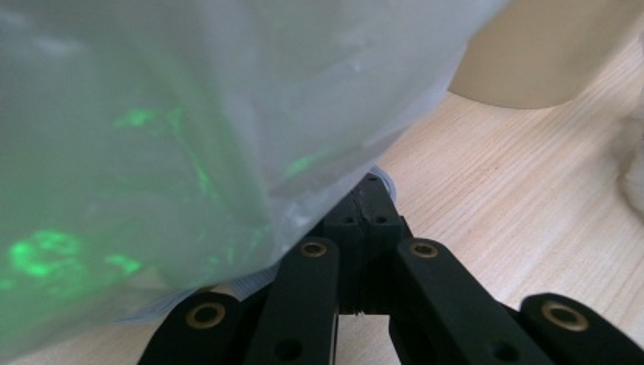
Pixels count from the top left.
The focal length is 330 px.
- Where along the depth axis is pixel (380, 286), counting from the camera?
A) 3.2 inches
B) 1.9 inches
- A
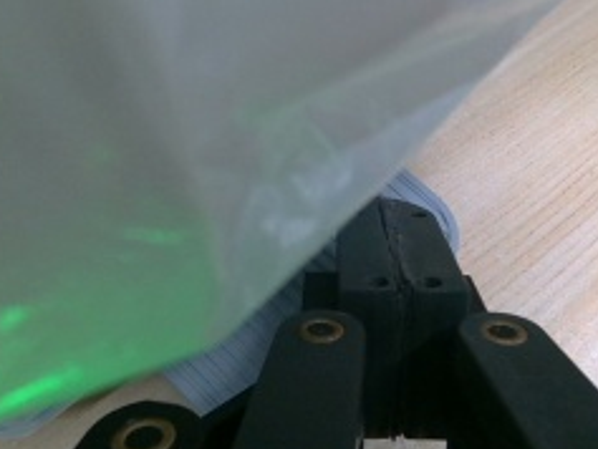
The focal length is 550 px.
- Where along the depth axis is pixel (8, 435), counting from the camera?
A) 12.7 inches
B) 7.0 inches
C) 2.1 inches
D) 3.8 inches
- D
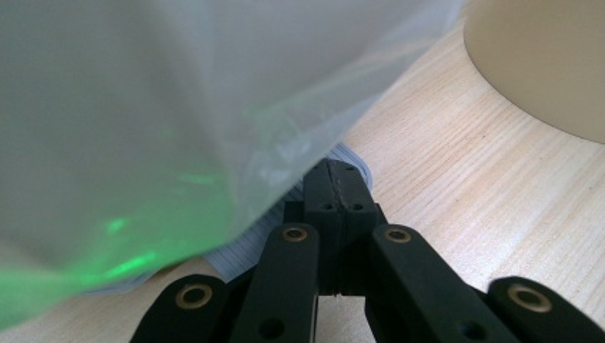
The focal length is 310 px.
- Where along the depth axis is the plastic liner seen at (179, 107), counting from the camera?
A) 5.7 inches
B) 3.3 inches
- A
